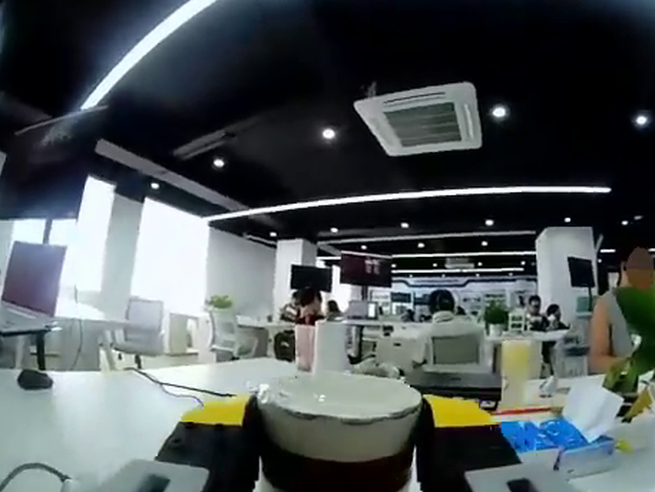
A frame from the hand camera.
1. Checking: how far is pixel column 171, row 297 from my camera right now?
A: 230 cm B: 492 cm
B
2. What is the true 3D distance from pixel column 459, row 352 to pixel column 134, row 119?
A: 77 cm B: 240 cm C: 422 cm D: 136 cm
C
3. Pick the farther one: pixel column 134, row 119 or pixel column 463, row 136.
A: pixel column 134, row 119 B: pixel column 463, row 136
A
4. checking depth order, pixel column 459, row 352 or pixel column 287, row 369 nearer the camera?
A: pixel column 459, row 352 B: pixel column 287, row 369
B
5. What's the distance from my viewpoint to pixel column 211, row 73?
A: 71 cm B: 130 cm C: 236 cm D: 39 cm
C
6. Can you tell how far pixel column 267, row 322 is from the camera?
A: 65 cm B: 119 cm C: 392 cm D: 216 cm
C
